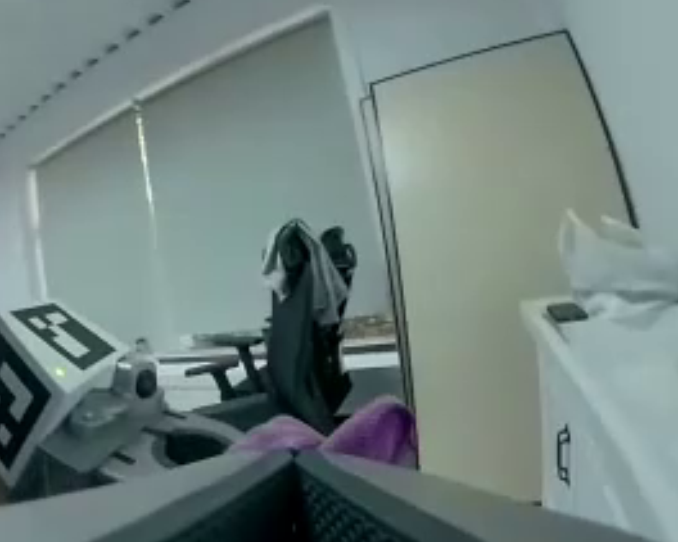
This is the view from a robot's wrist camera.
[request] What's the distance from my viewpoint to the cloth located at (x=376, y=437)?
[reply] 16.4cm
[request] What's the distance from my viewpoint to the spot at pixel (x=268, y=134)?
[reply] 250.0cm
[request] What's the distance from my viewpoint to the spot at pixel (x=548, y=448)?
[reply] 98.5cm
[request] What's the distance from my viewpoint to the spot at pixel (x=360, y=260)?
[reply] 237.8cm
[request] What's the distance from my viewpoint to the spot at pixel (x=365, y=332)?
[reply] 243.4cm
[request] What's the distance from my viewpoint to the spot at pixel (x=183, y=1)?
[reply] 227.5cm
